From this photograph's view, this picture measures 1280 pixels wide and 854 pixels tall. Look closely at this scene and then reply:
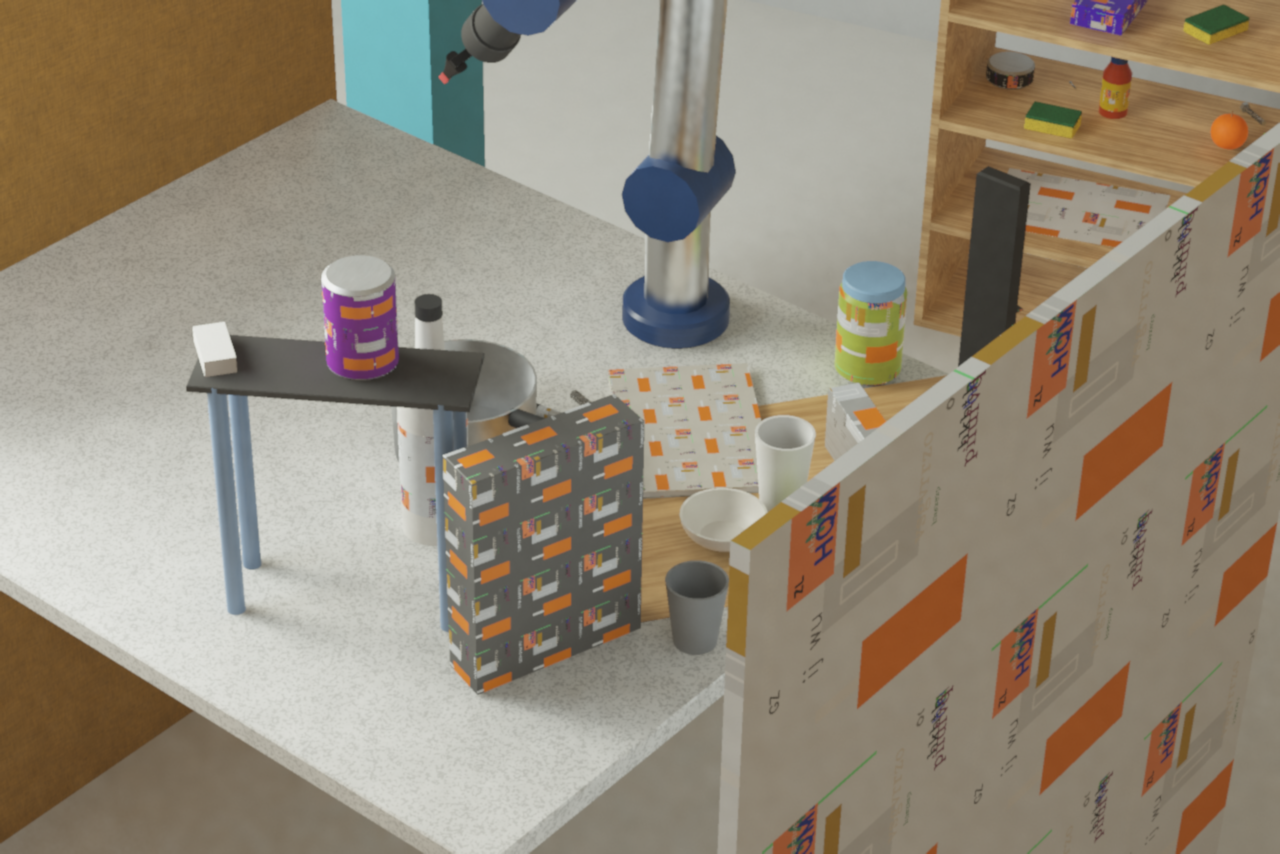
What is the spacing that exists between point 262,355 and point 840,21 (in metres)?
3.420

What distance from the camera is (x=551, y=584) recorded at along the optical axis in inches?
114.69

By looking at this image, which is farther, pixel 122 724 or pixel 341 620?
pixel 122 724

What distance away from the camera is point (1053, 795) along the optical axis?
2.990 metres

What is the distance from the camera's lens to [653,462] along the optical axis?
128.23 inches

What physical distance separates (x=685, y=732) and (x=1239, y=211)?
170.0cm

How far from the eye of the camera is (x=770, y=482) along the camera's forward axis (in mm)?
3151

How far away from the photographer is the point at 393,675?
2961 mm

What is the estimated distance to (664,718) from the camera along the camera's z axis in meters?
2.912

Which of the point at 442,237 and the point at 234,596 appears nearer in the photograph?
the point at 234,596

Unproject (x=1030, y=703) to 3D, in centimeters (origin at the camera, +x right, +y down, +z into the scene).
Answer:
(39.4, 27.9, 283.7)

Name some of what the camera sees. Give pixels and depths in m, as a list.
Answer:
- cup [696, 604]: 2.943 m
- box [544, 542]: 2.875 m

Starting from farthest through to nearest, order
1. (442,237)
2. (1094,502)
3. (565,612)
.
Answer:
(442,237)
(565,612)
(1094,502)

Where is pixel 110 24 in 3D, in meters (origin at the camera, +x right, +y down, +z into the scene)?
(-0.673, -0.511, 3.575)

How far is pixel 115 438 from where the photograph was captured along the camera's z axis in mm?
3299

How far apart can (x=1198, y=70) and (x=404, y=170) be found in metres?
1.511

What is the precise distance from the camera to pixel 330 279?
2.831 meters

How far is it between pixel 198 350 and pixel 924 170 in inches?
115.35
